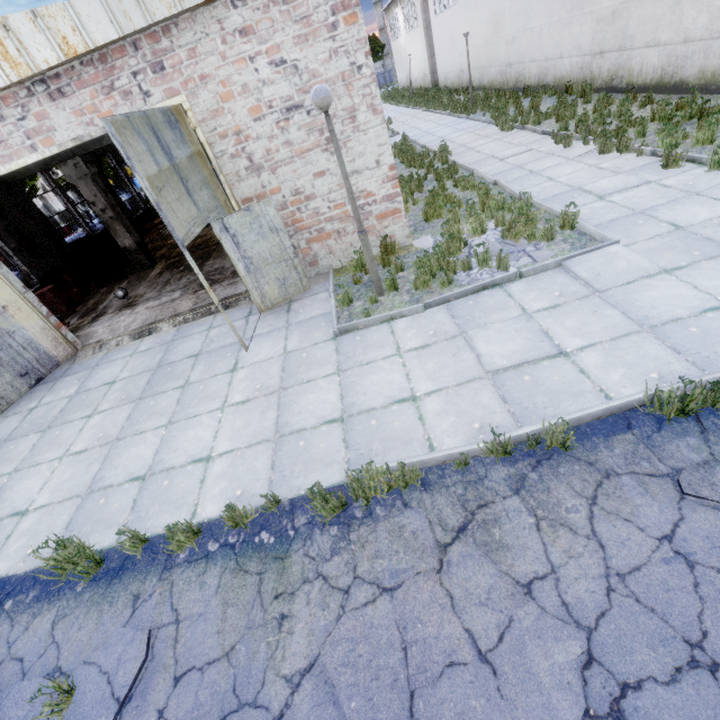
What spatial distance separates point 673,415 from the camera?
3.35 m

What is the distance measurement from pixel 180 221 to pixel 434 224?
5991mm

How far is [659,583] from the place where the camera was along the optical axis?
8.71ft

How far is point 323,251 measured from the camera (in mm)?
8562

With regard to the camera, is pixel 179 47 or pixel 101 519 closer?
pixel 101 519

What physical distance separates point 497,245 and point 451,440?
4.47 metres

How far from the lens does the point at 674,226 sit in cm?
600

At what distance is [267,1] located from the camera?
19.6 feet

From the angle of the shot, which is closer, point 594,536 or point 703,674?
point 703,674

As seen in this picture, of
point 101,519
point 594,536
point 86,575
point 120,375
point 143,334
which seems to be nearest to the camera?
point 594,536

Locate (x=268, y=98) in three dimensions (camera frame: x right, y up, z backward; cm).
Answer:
(-171, 489, -673)

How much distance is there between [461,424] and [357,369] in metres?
1.95

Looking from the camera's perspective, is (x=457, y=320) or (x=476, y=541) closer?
(x=476, y=541)

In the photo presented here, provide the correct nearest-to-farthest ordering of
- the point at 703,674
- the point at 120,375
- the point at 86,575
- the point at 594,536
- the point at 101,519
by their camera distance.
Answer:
the point at 703,674
the point at 594,536
the point at 86,575
the point at 101,519
the point at 120,375

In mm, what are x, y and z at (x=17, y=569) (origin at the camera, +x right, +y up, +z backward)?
(-4345, -2661, -4566)

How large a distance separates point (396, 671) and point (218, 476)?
10.1ft

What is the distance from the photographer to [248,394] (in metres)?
5.97

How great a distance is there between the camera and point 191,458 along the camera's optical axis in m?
5.18

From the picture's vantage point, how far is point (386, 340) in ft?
19.6

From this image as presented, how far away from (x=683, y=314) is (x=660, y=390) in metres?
1.79

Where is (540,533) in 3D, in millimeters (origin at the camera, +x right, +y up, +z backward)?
(1572, -1514, -3135)

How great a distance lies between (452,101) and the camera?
70.7ft

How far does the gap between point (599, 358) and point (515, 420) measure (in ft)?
4.55
